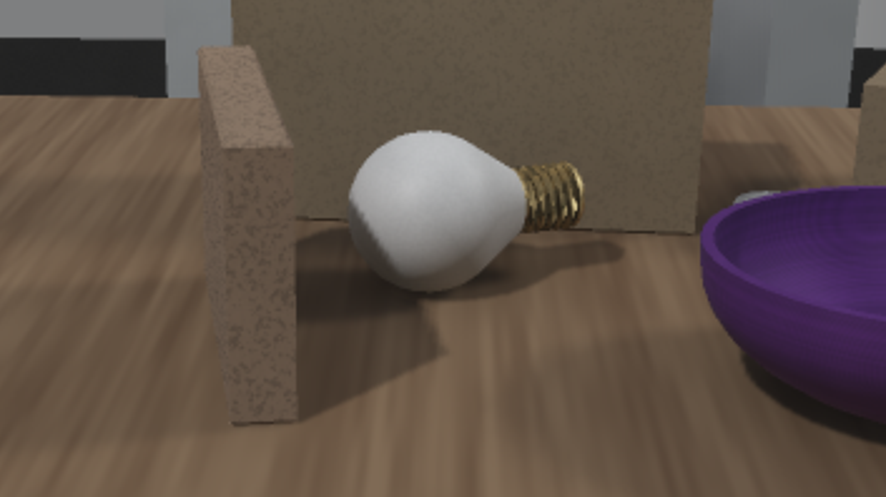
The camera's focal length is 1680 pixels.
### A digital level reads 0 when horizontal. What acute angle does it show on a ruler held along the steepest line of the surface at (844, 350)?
78 deg

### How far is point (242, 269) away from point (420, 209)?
2.5 inches

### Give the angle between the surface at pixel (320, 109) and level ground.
90 deg

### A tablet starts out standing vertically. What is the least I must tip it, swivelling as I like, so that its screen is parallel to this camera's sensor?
17 deg

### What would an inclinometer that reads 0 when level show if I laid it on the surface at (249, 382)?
90 deg

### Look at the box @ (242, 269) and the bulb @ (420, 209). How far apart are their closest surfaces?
0.7 inches

